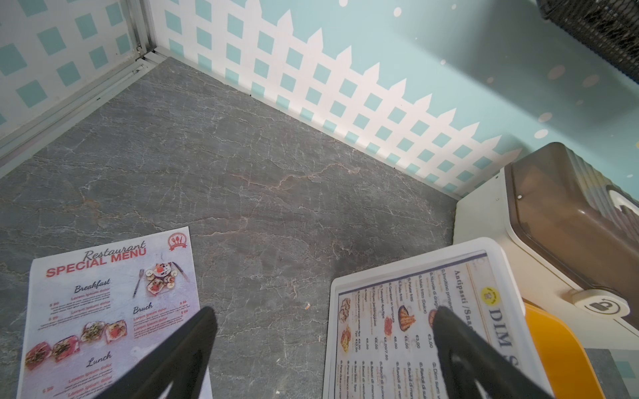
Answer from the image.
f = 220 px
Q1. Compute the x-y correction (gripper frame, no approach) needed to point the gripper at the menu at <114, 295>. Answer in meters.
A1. 0.224 meters to the left and 0.113 meters down.

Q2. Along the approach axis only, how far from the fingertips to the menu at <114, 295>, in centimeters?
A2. 10.6 centimeters.

